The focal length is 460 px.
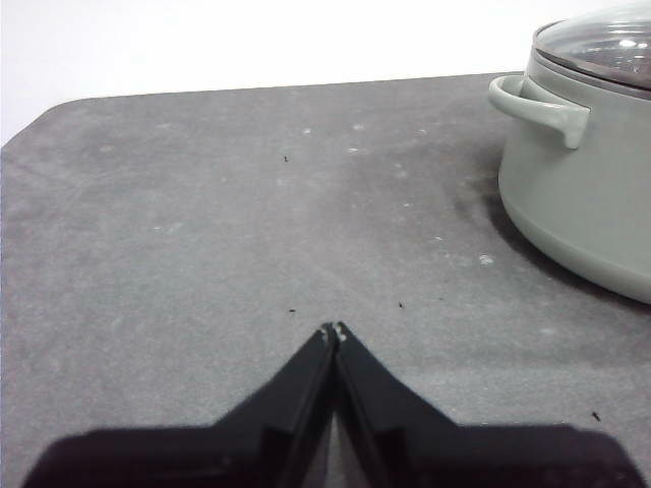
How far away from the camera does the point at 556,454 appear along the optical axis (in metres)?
0.053

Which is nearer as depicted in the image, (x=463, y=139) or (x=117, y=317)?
(x=117, y=317)

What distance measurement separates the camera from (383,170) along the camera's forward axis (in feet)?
1.563

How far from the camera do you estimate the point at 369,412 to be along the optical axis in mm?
83

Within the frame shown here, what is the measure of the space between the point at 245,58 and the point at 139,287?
19.53 inches

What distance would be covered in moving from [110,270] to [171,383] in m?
0.128

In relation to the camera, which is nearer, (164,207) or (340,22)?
(164,207)

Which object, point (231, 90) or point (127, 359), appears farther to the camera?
point (231, 90)

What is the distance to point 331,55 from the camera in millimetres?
729

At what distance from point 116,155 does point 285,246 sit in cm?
27.8

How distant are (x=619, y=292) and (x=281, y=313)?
0.219 m

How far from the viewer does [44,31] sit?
0.648m

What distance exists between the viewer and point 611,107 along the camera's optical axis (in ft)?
0.831

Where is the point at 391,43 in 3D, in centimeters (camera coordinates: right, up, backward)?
(9.2, 31.9, -73.4)

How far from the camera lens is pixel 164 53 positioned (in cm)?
69.0

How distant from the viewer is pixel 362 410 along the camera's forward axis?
0.275 ft

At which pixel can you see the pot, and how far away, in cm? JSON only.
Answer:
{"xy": [580, 194], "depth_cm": 28.5}

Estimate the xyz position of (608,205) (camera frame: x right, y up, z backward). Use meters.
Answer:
(0.161, 0.023, -0.272)
